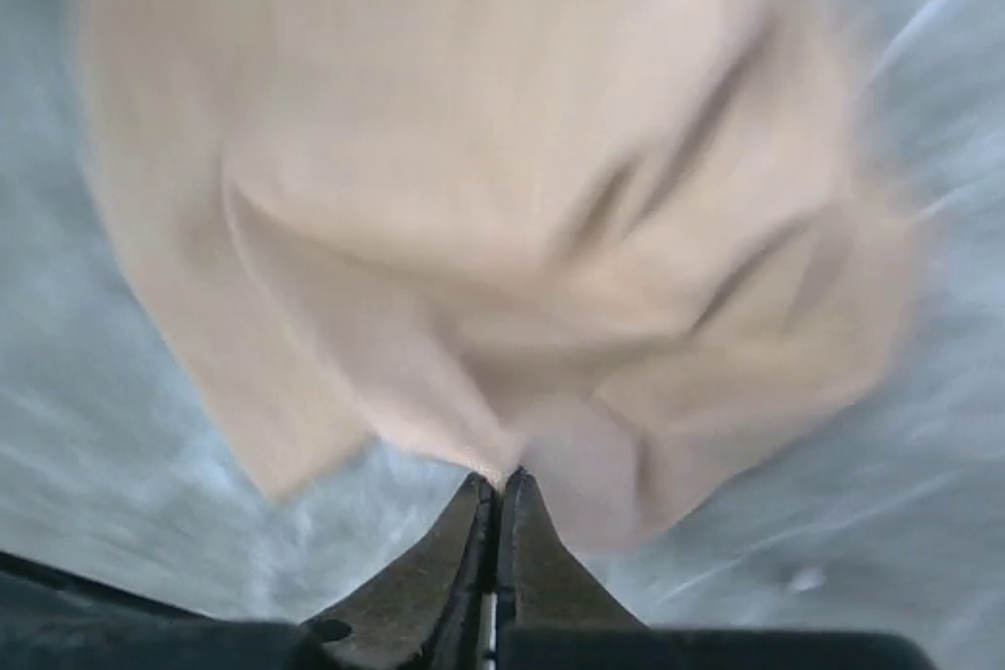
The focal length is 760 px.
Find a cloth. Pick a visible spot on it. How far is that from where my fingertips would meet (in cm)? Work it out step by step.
Where the fingertips would meet: at (501, 495), depth ≈ 14.9 cm
Cloth: at (488, 206), depth ≈ 23.4 cm
Forward = object depth - fingertip depth = 23.4 - 14.9 = 8.5 cm
Right of the fingertips ≈ -0.7 cm
Down from the fingertips ≈ -7.8 cm
Distance = sqrt(forward^2 + right^2 + down^2) = sqrt(8.5^2 + (-0.7)^2 + (-7.8)^2) = 11.6 cm
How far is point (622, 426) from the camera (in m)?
0.239
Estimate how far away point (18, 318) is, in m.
0.260
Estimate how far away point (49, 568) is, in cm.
27.2
